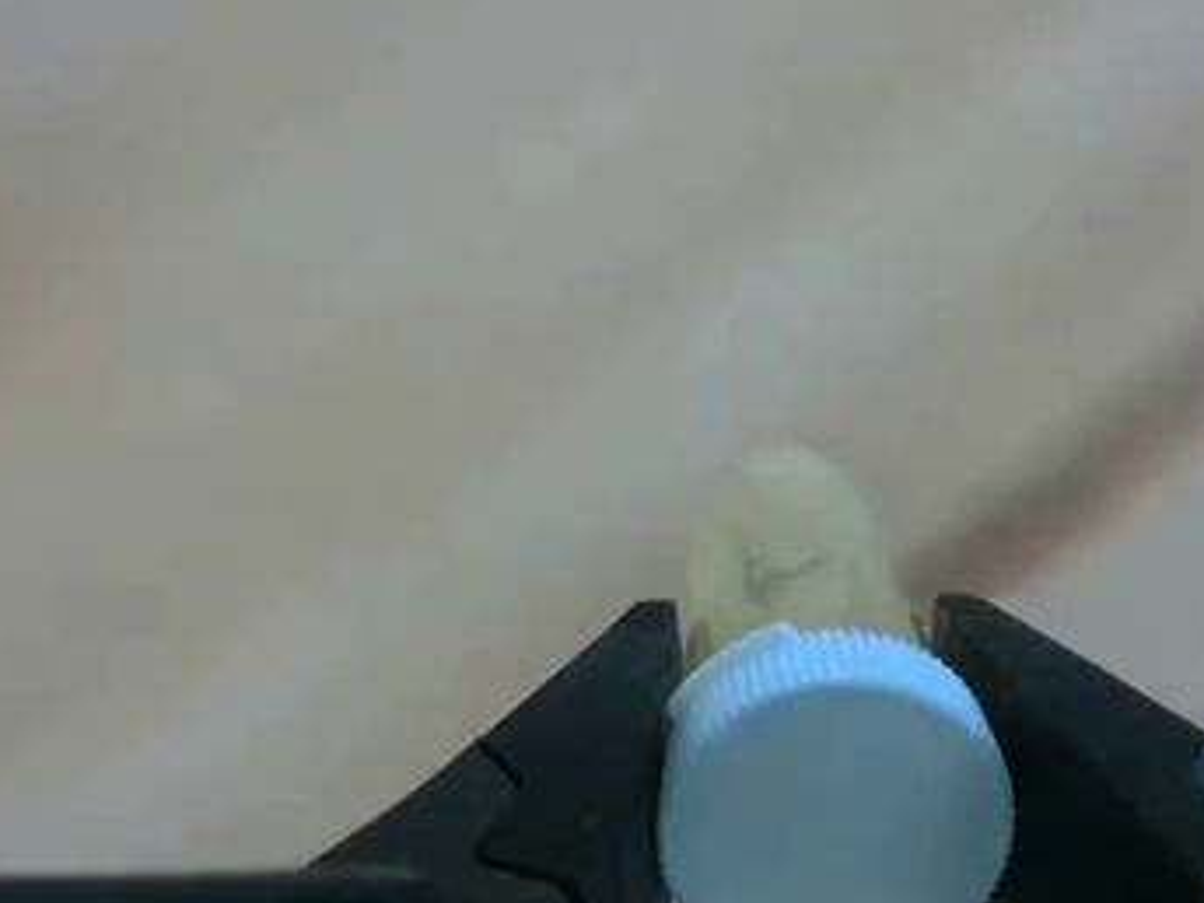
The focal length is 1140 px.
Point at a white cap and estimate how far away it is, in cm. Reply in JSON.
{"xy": [838, 789], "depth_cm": 8.0}
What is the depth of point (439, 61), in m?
0.171
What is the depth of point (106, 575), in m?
0.168
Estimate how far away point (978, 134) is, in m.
0.173
